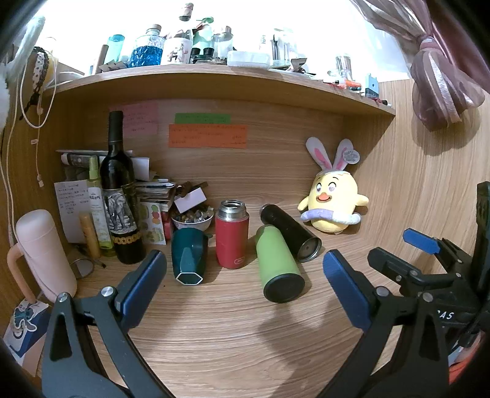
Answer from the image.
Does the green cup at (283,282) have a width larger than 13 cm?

nope

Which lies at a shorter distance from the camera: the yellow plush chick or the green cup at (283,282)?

the green cup

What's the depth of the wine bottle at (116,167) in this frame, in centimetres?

27 cm

